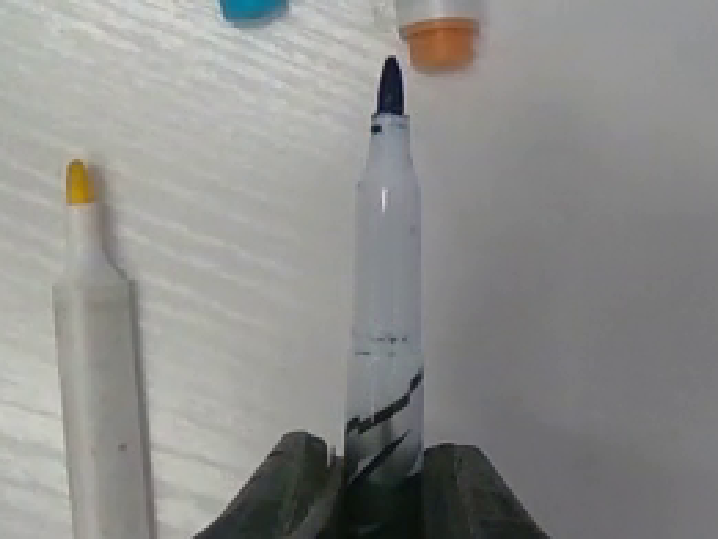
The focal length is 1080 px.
Query: Tell me the distance between the camera and the point at column 15, row 427. Give it in cm. No need to be exact. Leave out the unit.
Result: 19
Query: Tell me the distance between the camera and the point at column 513, row 125. Give it in cm. No need to be exact. Leave out the unit.
Result: 18
Query: Quick one: the point at column 232, row 408 nearer the lens than the point at column 279, row 457? (yes/no)
Result: No.
Query: Estimate the camera's range to the point at column 551, row 339. Give it in cm. No need to be exact. Leave out the unit.
Result: 18
Query: How far does the point at column 185, row 380 lie from the point of view of this shot? Give it in cm. No need to be exact. Leave out the unit.
Result: 19
Query: How far from the camera would you say the point at column 314, row 375 is? Give it in cm. No need to be exact. Leave out the unit.
Result: 19
